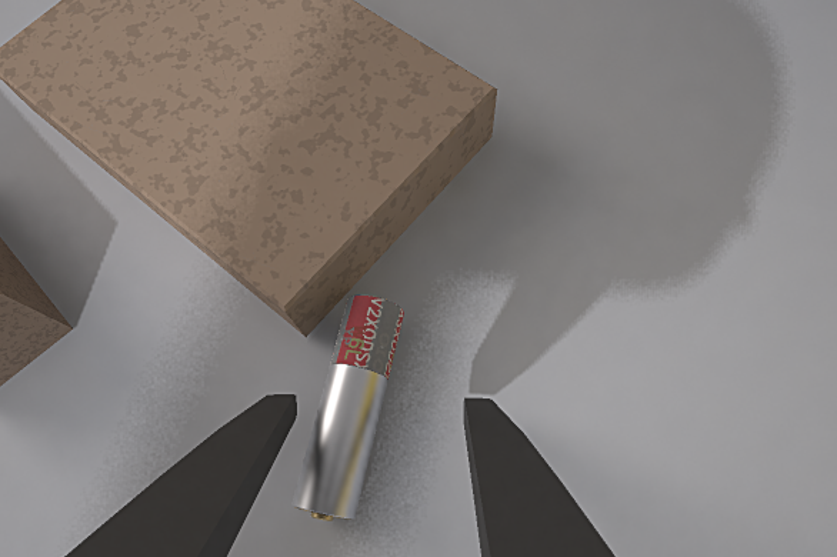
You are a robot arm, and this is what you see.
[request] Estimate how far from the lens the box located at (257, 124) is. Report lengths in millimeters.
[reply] approx. 136 millimetres
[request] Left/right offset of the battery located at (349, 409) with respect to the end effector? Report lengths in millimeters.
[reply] left 6 millimetres
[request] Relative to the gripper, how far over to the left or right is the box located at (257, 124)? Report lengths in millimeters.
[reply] left 32 millimetres
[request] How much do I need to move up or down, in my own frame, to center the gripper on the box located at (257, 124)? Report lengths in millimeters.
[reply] up 63 millimetres
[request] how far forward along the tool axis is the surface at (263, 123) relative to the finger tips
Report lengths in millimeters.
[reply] approx. 32 millimetres
